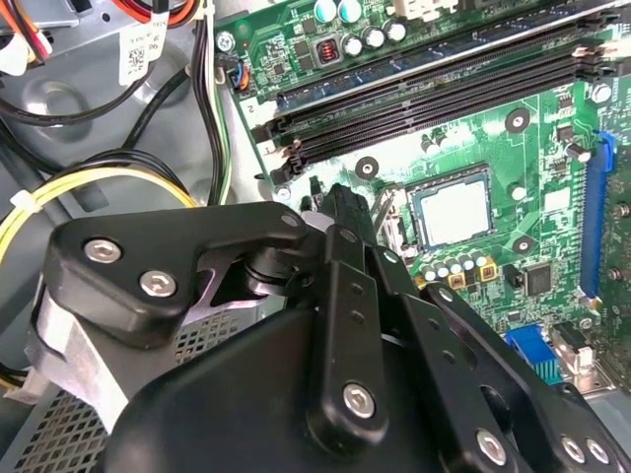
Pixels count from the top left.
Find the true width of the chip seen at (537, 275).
Roughly 0.016 meters.
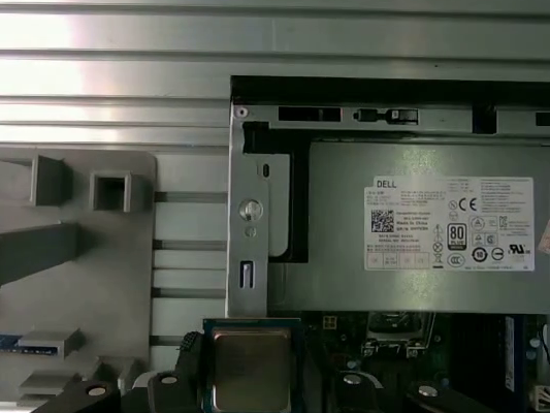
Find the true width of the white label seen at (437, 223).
Roughly 0.042 meters.
